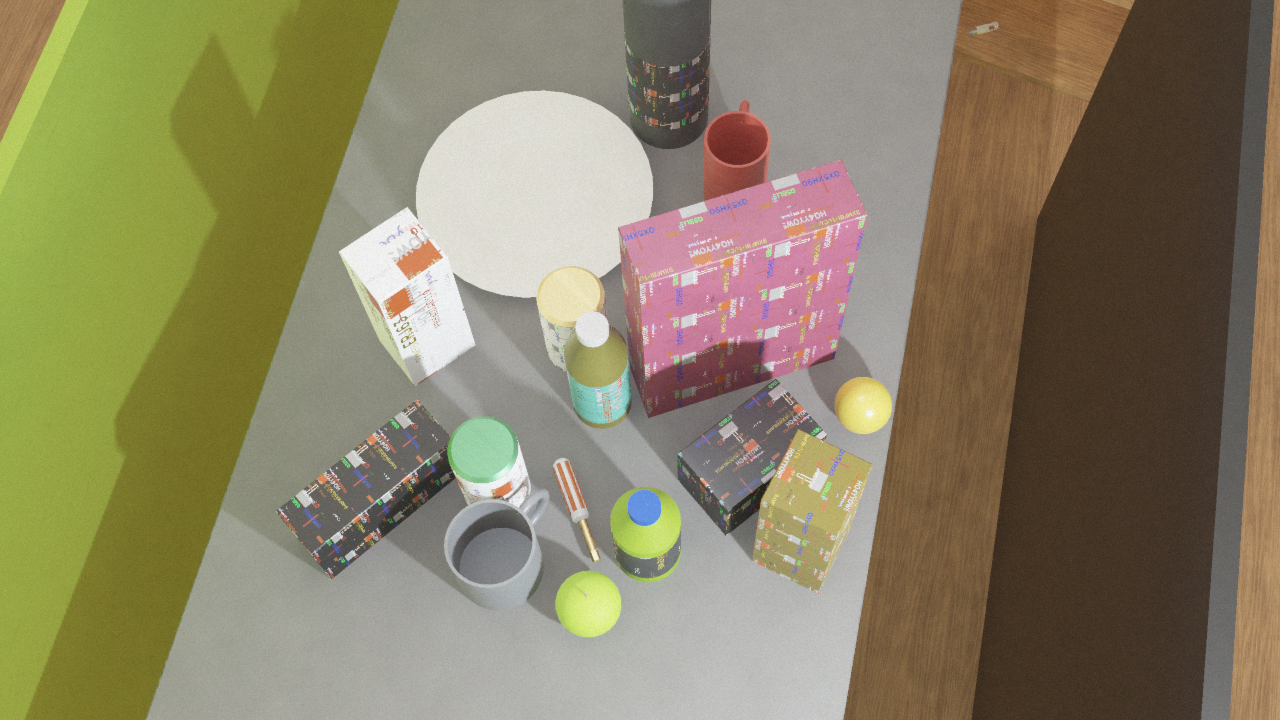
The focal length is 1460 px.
| the mug at (735, 148) vs point (340, 133) farther | point (340, 133) |
| camera-to-box at (808, 510) distance | 4.1 ft |
| the box at (808, 510) / the mug at (735, 148) distance | 1.6 ft |
